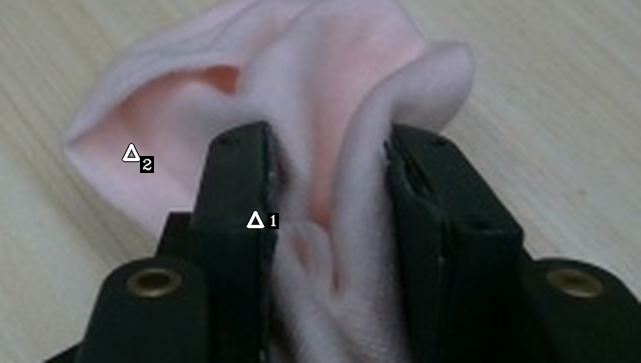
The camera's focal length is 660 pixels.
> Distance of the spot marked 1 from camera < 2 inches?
no
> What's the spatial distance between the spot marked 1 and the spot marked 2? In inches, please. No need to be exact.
2 inches
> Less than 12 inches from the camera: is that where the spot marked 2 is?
yes
